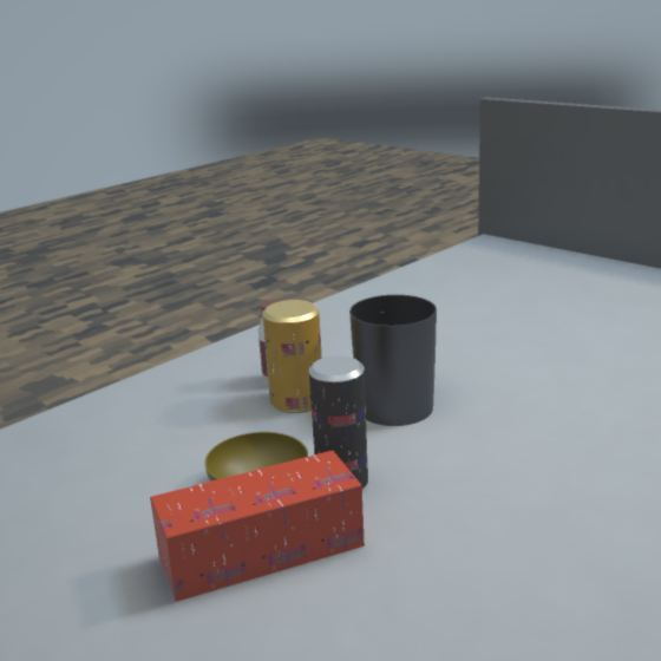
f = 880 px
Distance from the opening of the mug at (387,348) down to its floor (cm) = 12.0
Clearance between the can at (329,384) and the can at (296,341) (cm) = 13.6
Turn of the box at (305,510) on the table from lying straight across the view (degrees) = 22
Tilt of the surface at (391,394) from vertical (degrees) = 2
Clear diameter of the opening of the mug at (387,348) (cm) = 9.5
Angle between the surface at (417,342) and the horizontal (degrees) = 88
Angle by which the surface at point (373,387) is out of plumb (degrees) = 2
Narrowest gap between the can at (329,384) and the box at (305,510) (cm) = 1.6
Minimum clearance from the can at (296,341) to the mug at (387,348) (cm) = 3.9
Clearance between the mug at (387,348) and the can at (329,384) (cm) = 9.9
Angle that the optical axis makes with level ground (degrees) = 23
